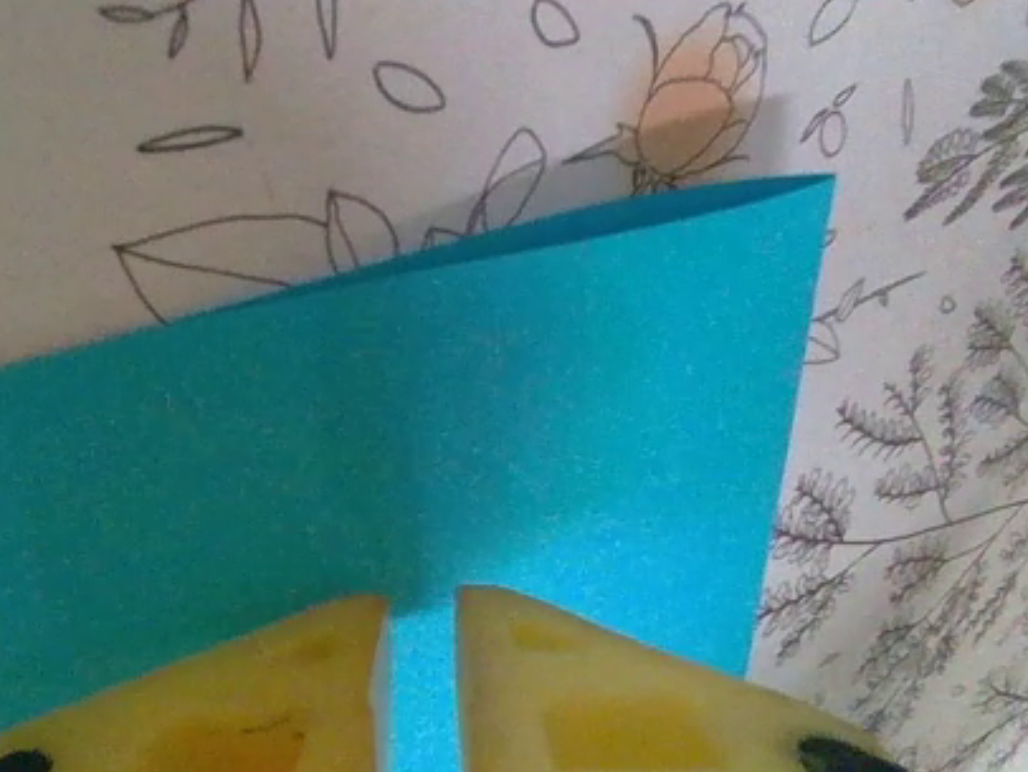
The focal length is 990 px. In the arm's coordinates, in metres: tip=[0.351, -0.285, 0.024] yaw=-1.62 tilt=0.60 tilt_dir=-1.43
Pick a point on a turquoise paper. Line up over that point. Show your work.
Turquoise paper: at (540, 408)
Where the gripper would land: (388, 602)
Offset right in the image ≈ 0.017 m
Offset up in the image ≈ 0.018 m
Image right, in the arm's axes = (cos(yaw), sin(yaw)) = (cos(-1.62), sin(-1.62)) = (-0.049, -0.999)
Image up, in the arm's axes = (-sin(yaw), cos(yaw)) = (0.999, -0.049)
Move = offset right × image right + offset up × image up = 0.017 × (-0.049, -0.999) + 0.018 × (0.999, -0.049) = (0.017, -0.018) m
Target = tip + move = (0.351, -0.285) + (0.017, -0.018) = (0.368, -0.303) m
Length of the move = √(0.017² + (-0.018)²) = 0.025 m
Lined up before the move (within 0.02 m)? 0.025 ≥ 0.02, so no
